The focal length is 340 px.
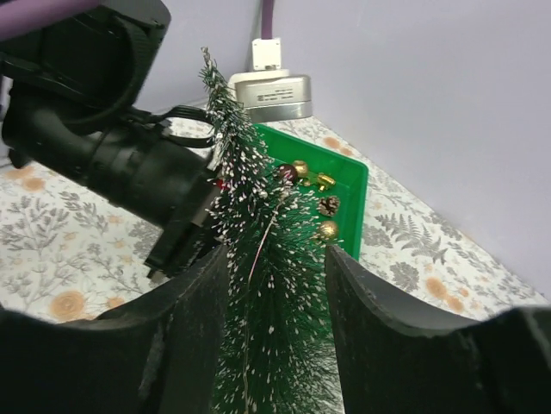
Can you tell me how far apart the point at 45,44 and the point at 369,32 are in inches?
25.07

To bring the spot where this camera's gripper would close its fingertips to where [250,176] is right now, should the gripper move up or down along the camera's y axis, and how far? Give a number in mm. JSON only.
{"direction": "up", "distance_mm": 37}

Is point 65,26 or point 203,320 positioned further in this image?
point 65,26

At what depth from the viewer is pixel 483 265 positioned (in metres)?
0.667

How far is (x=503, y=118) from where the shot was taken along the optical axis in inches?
22.37

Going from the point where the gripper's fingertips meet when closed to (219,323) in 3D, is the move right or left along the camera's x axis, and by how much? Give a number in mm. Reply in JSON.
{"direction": "left", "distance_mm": 20}

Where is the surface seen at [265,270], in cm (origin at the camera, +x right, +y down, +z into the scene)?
(-0.7, 3.0, 16.9)

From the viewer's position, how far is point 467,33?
0.548 metres

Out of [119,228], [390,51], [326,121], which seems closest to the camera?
[119,228]

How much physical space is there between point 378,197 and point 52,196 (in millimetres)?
595

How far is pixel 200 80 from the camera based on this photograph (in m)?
0.805

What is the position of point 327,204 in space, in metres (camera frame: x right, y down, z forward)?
(0.088, -0.011, 0.613)

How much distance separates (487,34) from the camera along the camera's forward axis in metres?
0.532

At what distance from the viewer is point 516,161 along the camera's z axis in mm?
583

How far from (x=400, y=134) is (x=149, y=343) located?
0.732 m

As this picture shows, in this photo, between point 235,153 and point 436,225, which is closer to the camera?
point 235,153

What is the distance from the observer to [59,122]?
0.615ft

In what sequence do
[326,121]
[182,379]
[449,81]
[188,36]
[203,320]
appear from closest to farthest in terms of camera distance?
[182,379] < [203,320] < [449,81] < [188,36] < [326,121]

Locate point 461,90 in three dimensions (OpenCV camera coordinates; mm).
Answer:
(324, -213, 594)

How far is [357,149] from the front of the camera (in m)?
0.802

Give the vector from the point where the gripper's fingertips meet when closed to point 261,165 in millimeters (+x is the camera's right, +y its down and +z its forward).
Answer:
(-7, -43, 27)

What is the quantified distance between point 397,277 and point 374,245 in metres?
0.070

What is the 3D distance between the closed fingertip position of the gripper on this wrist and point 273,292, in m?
0.029

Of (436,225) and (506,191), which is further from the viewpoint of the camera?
(436,225)

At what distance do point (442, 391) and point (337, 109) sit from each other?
2.613 feet

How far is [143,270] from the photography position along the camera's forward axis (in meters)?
0.482
